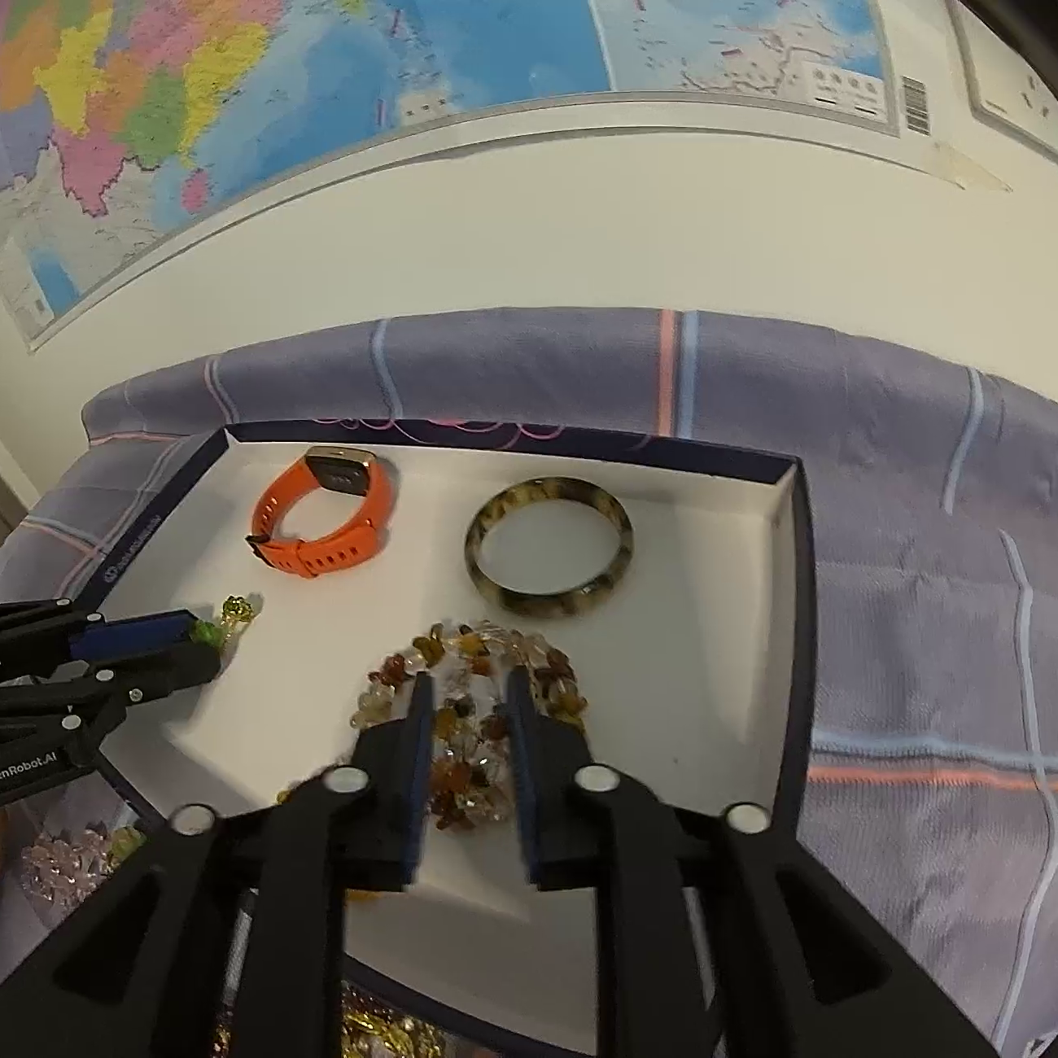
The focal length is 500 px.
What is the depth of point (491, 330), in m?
0.246
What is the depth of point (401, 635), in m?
0.176
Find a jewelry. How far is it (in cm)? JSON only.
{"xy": [566, 604], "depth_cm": 16.1}
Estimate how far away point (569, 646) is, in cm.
15.7
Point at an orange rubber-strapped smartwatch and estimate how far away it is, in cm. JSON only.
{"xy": [352, 472], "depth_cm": 21.7}
